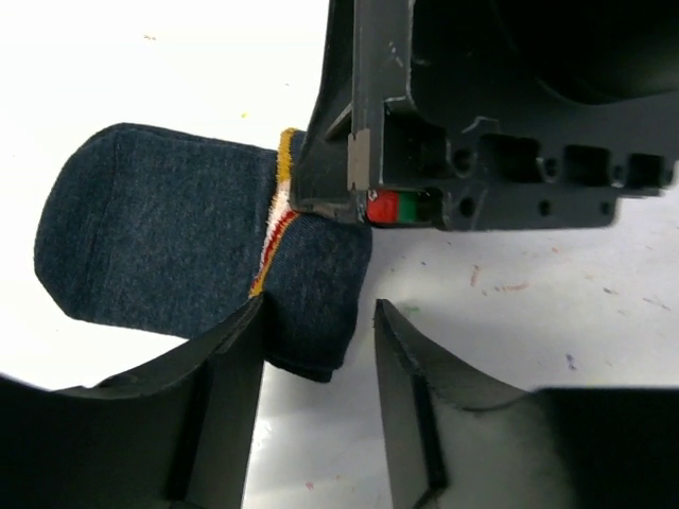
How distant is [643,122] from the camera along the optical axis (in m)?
0.080

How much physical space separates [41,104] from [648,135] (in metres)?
0.218

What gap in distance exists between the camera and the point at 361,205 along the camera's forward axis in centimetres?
7.3

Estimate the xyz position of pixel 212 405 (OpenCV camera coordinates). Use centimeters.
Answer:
(-2.6, 3.1, 8.5)

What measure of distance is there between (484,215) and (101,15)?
0.199 m

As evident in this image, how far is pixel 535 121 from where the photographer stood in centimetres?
6.3

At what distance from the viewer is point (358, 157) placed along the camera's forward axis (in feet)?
0.221

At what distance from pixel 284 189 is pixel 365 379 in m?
0.082

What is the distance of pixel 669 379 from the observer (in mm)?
166

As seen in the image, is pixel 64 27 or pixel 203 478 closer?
pixel 203 478

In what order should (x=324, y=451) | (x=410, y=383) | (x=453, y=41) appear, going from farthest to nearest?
(x=324, y=451) → (x=410, y=383) → (x=453, y=41)

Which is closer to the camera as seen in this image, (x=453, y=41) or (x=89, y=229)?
(x=453, y=41)

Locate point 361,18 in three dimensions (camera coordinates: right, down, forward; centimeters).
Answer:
(0.4, -3.9, 6.7)

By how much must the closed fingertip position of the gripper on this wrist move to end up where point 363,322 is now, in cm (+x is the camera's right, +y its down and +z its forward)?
(1.6, 0.9, 2.0)

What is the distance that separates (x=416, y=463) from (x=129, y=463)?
4.5 cm

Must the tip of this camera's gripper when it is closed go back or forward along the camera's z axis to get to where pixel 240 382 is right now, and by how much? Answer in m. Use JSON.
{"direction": "back", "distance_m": 0.041}

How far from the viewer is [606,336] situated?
0.551 ft

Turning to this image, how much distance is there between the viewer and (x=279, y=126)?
0.177m

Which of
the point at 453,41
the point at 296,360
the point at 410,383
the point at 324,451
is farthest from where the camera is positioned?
the point at 324,451

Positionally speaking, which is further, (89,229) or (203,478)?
(89,229)

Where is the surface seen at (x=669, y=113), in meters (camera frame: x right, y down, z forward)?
(0.068, -0.029, 0.084)

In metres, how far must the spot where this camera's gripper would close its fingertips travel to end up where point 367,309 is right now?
0.028

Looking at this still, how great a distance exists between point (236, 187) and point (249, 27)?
0.074 metres

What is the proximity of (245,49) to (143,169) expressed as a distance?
2.69 inches

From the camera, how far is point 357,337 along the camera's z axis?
16.9 cm

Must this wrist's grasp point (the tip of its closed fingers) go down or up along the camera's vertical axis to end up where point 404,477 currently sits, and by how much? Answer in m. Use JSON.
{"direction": "down", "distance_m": 0.027}

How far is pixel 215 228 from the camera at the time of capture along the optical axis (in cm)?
16.7
